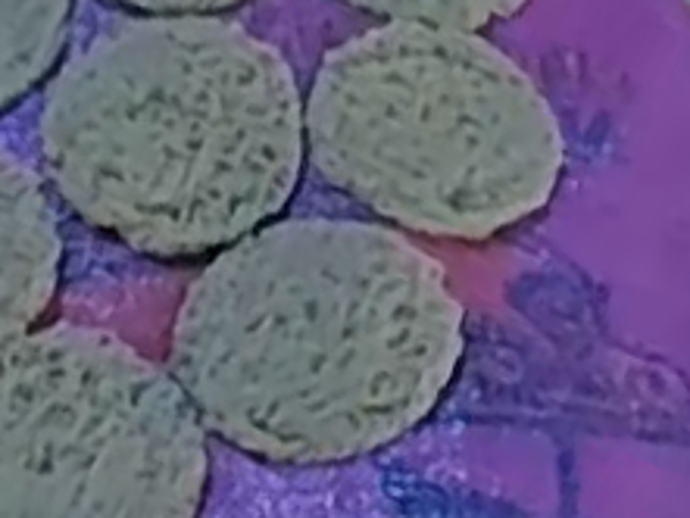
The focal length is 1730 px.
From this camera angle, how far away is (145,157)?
0.54 meters

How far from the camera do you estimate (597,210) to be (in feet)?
1.82

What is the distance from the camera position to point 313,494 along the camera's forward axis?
0.48 metres

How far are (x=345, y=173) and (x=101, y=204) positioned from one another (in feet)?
0.25

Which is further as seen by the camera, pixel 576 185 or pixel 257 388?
pixel 576 185

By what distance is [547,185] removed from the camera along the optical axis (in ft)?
1.82

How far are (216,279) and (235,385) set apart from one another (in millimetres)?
37

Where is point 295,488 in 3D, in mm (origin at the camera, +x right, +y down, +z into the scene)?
(-14, 65, 486)

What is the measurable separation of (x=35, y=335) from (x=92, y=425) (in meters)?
0.03

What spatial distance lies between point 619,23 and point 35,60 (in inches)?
7.93

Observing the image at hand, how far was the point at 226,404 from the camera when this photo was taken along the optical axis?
0.50 metres

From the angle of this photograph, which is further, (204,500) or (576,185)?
(576,185)

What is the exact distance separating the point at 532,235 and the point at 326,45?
3.57 inches

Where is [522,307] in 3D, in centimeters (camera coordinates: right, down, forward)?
(5.4, 1.5, 52.4)

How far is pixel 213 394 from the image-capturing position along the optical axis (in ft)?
1.64

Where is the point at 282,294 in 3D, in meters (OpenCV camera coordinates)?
(-0.018, 0.011, 0.514)

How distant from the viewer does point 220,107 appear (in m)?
0.55

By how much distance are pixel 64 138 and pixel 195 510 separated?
12.9 cm

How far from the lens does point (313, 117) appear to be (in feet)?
1.79

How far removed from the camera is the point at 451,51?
0.57m
